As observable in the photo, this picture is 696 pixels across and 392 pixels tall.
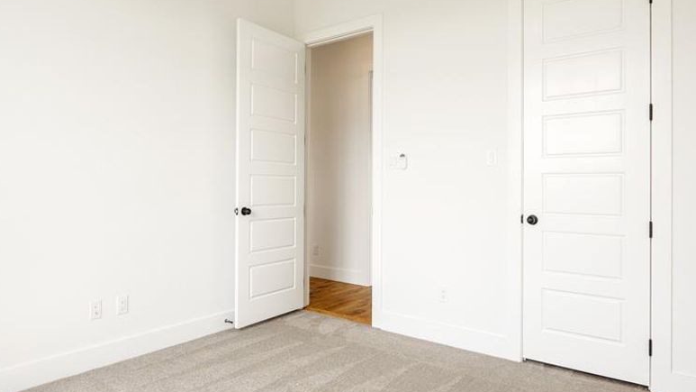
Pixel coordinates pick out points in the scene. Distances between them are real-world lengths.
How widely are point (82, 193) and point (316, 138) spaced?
3143 mm

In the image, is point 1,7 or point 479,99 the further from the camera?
point 479,99

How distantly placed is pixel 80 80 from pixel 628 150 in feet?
10.3

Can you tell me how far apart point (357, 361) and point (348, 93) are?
324cm

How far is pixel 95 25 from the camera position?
106 inches

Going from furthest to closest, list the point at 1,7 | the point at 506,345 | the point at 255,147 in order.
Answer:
the point at 255,147 → the point at 506,345 → the point at 1,7

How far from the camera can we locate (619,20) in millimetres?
2510

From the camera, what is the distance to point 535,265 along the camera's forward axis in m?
2.80

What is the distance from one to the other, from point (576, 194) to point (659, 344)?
887 millimetres

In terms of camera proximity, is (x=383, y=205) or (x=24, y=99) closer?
(x=24, y=99)

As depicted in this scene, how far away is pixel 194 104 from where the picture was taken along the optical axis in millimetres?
3254

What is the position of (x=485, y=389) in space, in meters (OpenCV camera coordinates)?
(0.74, 1.04, 2.45)

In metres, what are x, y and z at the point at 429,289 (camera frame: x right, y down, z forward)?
(0.59, 0.67, 3.28)

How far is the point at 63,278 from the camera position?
2.59 m

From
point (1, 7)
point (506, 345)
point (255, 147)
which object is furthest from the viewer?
point (255, 147)

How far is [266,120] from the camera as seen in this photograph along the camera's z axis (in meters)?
3.57

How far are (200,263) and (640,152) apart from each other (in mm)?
2903

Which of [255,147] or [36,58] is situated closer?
[36,58]

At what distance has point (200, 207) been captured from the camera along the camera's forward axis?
3.31 m

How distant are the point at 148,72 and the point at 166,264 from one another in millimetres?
1299

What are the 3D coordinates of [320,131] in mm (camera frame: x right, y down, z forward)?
(-338, -786, 5436)

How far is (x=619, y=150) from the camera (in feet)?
8.26

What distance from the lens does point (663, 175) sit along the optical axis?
240cm
